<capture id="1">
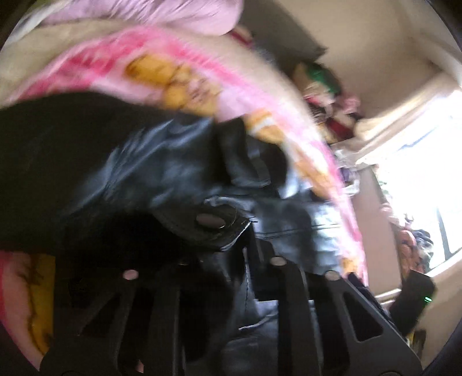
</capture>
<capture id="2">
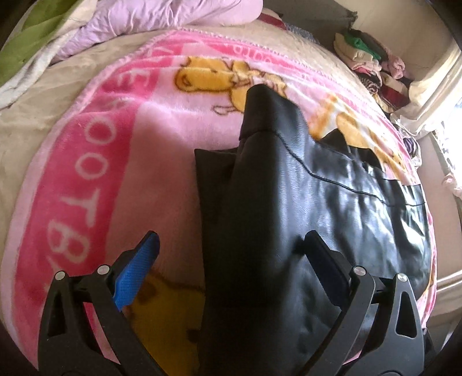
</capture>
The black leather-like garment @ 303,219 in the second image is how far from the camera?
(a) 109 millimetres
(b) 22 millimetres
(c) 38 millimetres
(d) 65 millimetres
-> (a)
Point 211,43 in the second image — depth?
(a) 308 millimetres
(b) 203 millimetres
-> (a)
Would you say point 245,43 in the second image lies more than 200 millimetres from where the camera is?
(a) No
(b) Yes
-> (b)
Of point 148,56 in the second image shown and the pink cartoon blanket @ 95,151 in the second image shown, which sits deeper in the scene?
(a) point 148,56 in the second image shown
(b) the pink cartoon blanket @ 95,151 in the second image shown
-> (a)
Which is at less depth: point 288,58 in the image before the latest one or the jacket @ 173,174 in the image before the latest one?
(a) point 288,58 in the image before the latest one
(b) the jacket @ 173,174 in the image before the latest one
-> (b)
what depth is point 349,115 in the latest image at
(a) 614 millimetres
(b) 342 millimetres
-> (b)
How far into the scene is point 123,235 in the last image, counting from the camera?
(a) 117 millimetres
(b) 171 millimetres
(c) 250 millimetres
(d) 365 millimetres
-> (a)
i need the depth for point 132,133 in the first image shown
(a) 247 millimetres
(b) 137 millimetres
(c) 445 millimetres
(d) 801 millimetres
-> (b)
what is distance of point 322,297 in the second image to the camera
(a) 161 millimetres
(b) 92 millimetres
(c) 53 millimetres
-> (b)
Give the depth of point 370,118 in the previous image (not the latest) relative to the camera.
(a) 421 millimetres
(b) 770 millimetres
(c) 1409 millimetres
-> (c)
